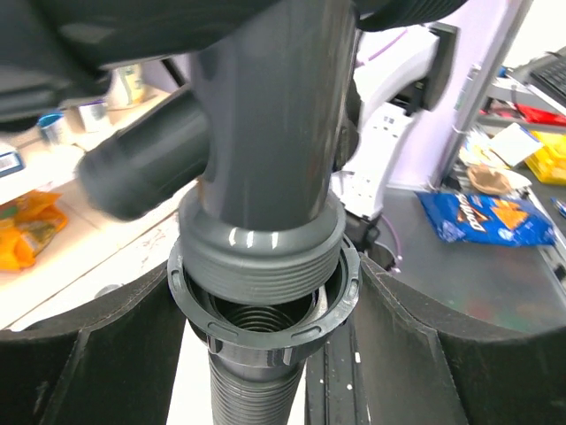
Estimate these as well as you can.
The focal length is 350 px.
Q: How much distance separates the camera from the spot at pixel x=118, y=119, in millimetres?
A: Somewhere near 626 millimetres.
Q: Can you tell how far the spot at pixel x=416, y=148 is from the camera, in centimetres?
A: I'd say 87.7 centimetres.
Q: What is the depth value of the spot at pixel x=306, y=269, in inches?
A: Approximately 4.0 inches.
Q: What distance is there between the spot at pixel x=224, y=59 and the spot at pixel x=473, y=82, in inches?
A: Close to 33.0 inches.
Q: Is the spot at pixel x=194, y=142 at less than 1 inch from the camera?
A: no
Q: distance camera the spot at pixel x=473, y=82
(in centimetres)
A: Maybe 74.8 centimetres.
